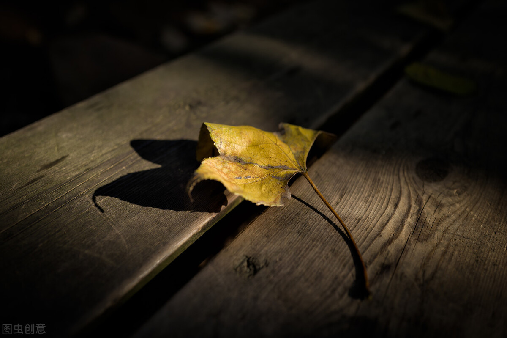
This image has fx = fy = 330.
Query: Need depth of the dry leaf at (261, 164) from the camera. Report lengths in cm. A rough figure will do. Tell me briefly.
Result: The dry leaf at (261, 164) sits about 18 cm away.
